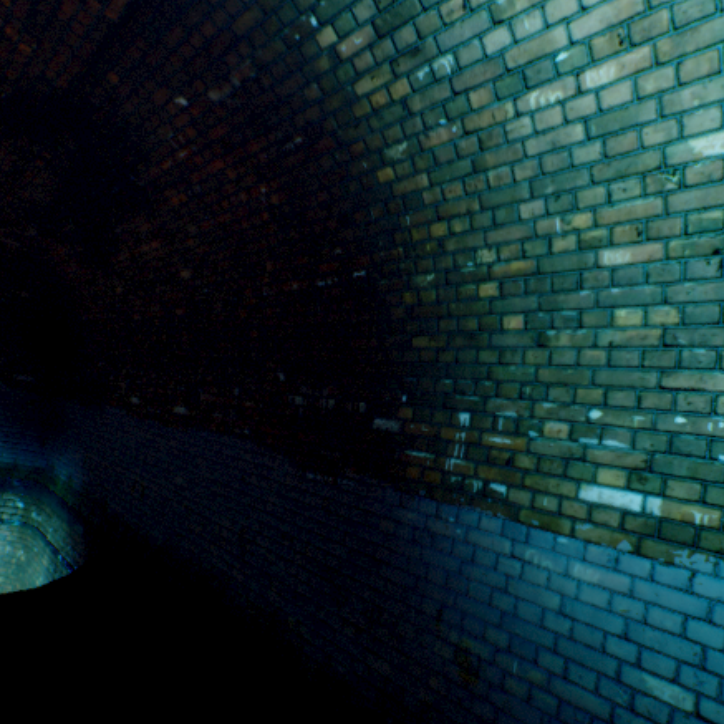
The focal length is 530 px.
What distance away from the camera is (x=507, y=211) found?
2.79 m

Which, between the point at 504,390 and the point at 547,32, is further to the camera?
the point at 504,390

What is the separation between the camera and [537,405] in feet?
8.89

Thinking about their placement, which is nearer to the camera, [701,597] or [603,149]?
[701,597]

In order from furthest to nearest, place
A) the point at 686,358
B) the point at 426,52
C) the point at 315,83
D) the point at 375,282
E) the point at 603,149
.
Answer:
the point at 375,282 > the point at 315,83 > the point at 426,52 > the point at 603,149 > the point at 686,358

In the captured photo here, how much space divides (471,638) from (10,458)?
9.95m

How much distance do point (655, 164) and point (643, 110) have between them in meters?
0.22

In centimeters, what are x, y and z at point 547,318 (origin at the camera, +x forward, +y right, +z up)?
(271, 97, 21)

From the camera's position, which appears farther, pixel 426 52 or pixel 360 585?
pixel 360 585

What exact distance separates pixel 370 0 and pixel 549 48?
94 centimetres

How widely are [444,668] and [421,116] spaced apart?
3.00 meters

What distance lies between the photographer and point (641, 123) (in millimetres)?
2198

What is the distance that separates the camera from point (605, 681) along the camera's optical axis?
2.14 meters

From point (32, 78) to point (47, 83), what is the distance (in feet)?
0.33

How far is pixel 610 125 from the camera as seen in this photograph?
2.29 meters

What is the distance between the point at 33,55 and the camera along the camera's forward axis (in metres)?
4.14

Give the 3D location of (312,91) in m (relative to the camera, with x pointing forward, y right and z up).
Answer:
(3.35, -0.27, 1.57)

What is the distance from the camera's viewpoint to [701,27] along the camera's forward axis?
76.5 inches

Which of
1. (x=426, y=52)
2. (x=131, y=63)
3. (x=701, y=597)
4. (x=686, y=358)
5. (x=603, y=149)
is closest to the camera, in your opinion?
(x=701, y=597)

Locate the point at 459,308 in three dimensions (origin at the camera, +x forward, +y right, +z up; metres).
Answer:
(3.15, 0.59, 0.29)

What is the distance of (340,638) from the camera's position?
3.42 m

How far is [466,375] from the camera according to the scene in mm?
3103

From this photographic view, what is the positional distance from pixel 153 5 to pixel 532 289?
282cm
